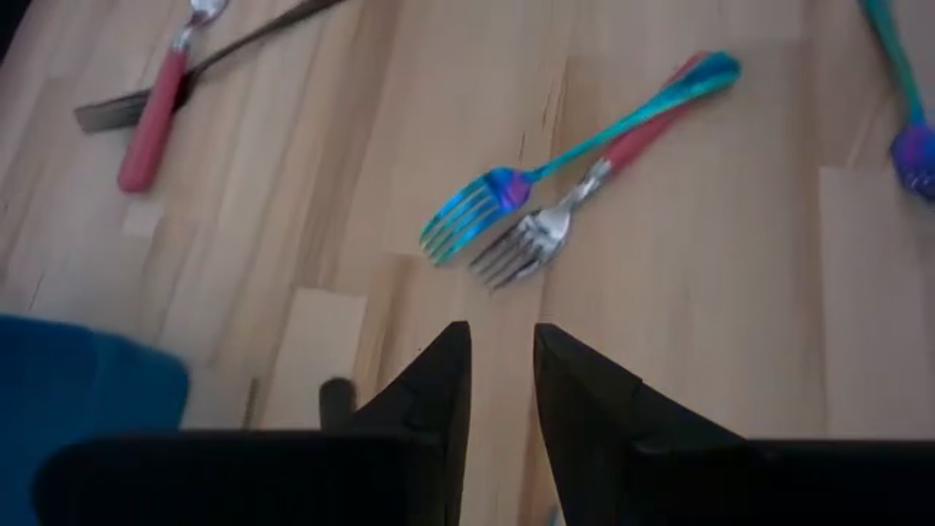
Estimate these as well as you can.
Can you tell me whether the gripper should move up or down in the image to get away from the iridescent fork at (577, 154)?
Down.
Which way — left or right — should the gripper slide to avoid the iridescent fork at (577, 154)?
Left.
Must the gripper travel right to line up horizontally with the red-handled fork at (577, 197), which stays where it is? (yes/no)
Yes.
